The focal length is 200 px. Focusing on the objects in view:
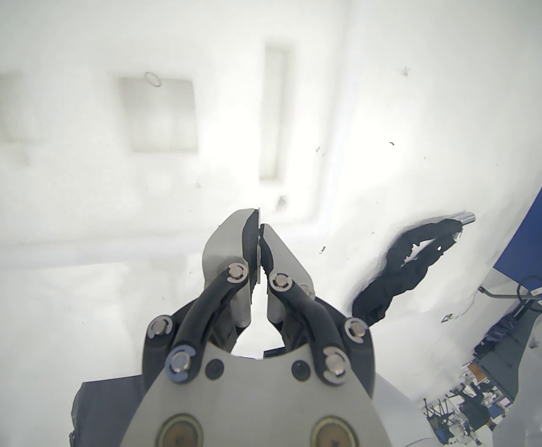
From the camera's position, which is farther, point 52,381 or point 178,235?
point 52,381

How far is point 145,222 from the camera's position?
6.23 inches

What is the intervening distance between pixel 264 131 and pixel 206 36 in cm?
6.7

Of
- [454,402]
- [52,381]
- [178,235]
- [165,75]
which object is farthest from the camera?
[454,402]

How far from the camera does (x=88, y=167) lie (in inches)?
5.16

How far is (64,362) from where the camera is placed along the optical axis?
25.5 centimetres

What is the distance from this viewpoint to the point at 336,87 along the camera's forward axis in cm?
14.3

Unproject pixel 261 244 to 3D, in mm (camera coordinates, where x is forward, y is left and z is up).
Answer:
(121, -2, -10)

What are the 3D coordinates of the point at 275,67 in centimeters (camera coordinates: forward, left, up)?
(13.3, -1.1, 10.8)

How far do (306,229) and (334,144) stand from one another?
0.260ft

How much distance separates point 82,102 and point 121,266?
0.158 meters

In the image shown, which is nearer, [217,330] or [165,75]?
[217,330]

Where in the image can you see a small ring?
[153, 78]

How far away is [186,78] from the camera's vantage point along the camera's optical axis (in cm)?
12.4

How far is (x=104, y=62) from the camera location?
0.353 feet

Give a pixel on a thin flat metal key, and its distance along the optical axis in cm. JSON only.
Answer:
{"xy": [258, 253], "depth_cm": 12.2}

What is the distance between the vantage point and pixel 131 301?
0.770 feet

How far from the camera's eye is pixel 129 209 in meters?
0.151

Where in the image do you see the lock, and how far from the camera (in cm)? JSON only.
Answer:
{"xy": [405, 264], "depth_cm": 32.7}

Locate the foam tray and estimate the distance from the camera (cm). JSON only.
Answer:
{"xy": [296, 126], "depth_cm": 15.5}

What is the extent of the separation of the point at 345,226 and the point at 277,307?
205 mm
